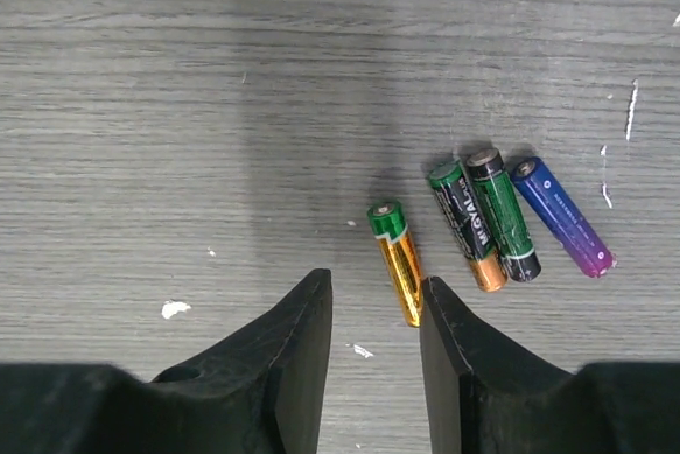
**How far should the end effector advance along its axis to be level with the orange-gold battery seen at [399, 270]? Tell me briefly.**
Still 0.7 cm.

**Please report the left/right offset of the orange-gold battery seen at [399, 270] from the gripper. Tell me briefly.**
Something like 0.8 cm to the right.

